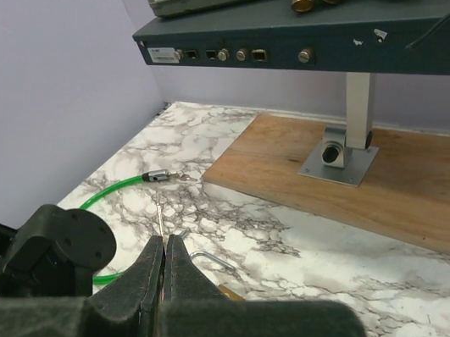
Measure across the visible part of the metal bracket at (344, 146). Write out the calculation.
True span ≈ 15.7 cm
Opposite edges: (329, 179), (374, 86)
Span in the image = √((374 − 329)² + (179 − 86)²) = 103 px
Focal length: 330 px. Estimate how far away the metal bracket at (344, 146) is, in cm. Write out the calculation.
Distance from the camera = focal length × true span / span in the image = 330 × 15.7 / 103 = 50.3 cm
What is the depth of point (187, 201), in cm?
63.9
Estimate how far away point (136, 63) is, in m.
0.911
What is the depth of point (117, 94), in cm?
89.0
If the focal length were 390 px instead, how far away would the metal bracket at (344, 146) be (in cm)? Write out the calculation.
Distance from the camera = focal length × true span / span in the image = 390 × 15.7 / 103 = 59.4 cm
